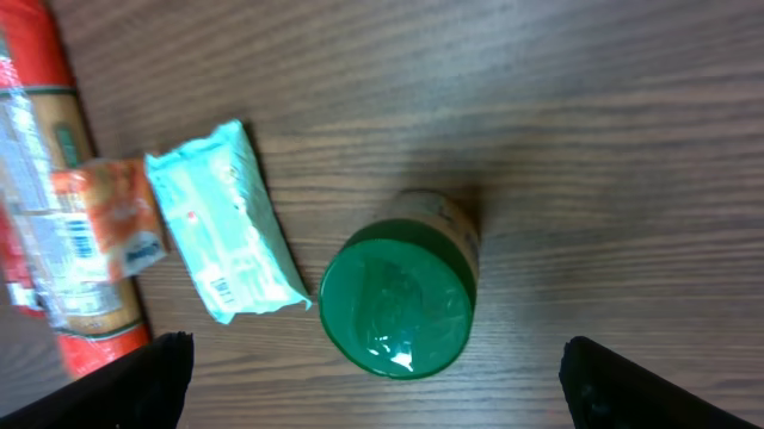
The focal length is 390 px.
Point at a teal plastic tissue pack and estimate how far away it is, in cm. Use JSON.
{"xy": [205, 180], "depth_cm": 23.5}
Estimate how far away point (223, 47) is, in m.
0.234
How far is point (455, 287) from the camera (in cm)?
14.9
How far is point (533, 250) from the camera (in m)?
0.219
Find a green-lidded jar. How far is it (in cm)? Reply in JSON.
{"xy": [399, 284], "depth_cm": 15.5}
